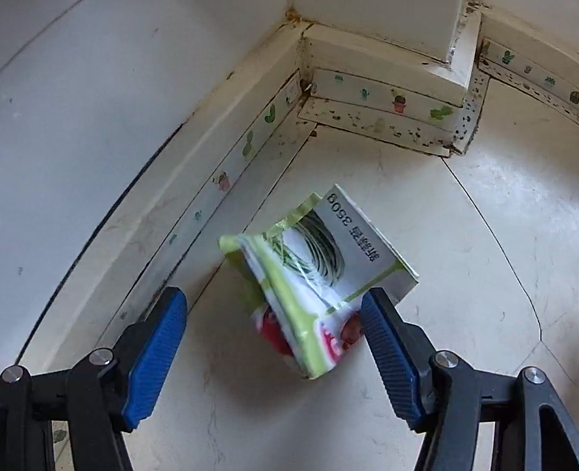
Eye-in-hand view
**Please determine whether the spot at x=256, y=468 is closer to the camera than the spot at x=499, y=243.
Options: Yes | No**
Yes

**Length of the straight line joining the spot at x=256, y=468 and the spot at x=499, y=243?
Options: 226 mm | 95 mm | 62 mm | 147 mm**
147 mm

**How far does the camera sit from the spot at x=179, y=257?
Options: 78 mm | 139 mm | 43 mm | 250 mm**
139 mm

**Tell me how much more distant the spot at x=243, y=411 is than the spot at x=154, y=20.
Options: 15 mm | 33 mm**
33 mm

